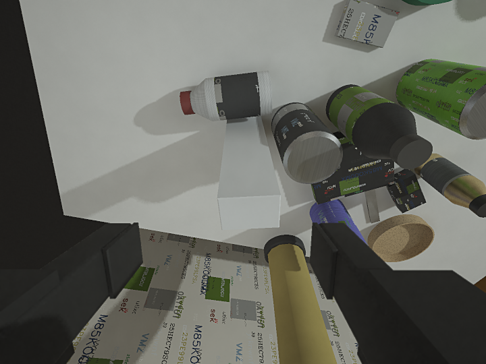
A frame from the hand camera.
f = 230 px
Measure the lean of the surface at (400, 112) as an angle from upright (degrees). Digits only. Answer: 28
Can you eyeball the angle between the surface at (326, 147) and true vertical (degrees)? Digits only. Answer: 90
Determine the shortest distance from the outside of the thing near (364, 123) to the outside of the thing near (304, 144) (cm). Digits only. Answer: 1.8
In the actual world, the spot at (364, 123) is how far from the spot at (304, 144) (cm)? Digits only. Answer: 6.7
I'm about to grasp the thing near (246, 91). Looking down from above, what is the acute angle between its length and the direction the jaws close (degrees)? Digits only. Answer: 6
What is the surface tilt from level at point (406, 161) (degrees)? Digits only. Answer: 0
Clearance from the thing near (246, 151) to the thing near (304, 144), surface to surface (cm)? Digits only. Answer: 1.5
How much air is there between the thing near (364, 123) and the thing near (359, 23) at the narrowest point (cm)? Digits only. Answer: 4.8
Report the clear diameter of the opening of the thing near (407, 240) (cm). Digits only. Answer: 11.6
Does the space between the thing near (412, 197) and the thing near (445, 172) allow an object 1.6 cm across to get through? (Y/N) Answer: N.
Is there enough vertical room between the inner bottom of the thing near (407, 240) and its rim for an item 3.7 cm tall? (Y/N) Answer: N.
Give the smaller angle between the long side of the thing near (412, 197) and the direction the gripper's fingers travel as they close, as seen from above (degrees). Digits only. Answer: 53
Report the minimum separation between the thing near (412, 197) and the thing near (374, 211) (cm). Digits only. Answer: 1.9
